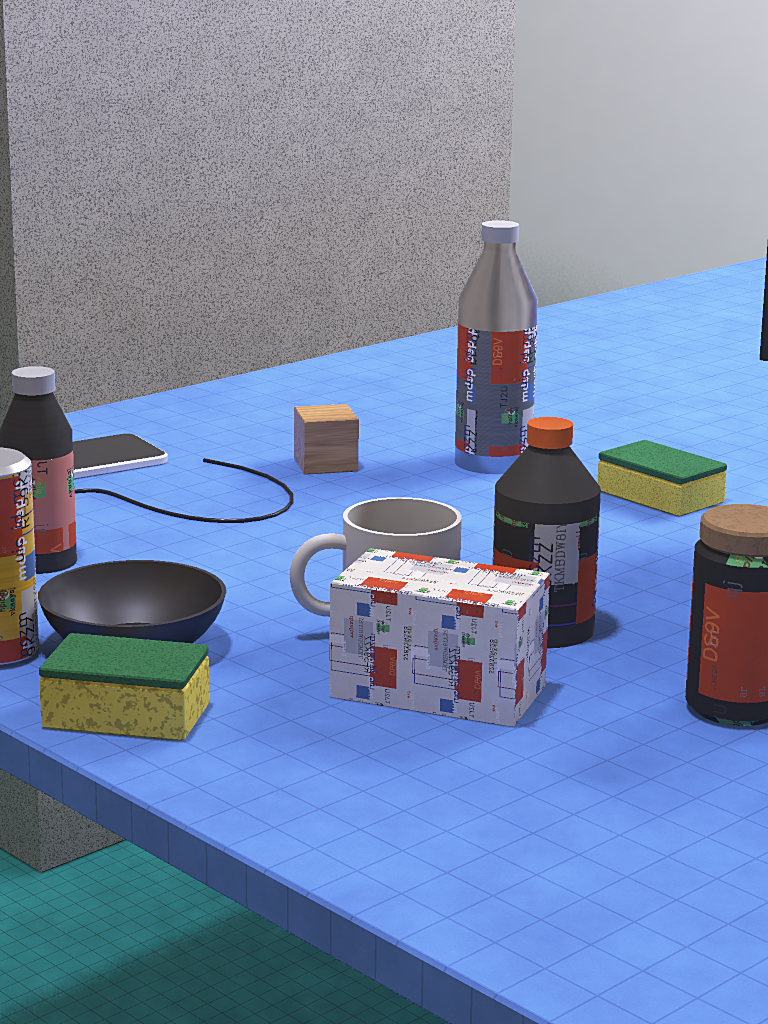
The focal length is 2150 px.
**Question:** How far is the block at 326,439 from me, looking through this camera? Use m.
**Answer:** 1.76 m

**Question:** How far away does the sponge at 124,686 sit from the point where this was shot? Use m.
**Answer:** 1.27 m

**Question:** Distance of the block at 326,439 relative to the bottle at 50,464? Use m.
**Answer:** 0.31 m

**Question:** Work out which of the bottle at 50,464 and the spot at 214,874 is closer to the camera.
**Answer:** the spot at 214,874

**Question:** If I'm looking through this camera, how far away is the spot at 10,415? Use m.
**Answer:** 1.52 m

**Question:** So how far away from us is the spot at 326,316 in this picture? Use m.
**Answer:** 2.65 m

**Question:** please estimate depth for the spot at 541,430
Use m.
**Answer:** 1.39 m

